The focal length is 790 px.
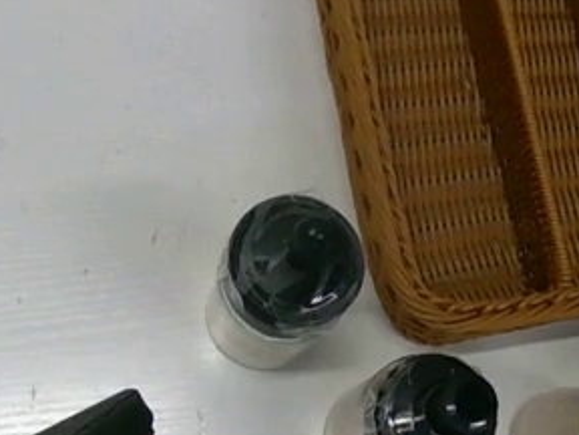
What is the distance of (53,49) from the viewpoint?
1.589 feet

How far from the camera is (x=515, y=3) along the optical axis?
0.55 m

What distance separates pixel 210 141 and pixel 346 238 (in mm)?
154

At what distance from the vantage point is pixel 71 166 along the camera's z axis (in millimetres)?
463

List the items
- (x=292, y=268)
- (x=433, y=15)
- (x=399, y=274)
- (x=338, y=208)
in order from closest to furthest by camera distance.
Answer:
1. (x=292, y=268)
2. (x=399, y=274)
3. (x=338, y=208)
4. (x=433, y=15)

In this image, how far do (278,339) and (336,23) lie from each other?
0.20 meters

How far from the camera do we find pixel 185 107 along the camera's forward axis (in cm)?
48.7

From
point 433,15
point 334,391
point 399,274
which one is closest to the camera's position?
point 399,274

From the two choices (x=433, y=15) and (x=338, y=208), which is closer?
(x=338, y=208)

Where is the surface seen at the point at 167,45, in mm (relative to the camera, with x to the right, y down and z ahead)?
(-70, -100, 498)

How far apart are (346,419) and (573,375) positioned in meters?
0.17

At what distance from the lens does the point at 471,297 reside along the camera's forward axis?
46.9 cm

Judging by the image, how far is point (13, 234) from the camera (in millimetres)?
445

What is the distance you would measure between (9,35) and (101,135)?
76 mm

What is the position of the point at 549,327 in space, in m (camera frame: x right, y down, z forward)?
(0.164, 0.069, 0.480)

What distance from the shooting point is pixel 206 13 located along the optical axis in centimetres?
51.0

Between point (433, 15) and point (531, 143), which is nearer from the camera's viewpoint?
point (531, 143)

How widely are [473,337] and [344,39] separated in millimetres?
181

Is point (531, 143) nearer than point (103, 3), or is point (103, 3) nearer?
point (531, 143)

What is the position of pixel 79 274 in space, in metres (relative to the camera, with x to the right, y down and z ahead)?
(-0.111, 0.032, 0.443)

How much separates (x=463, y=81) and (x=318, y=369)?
0.21 m

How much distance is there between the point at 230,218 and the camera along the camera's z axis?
0.47 metres

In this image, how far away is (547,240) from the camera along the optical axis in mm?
447
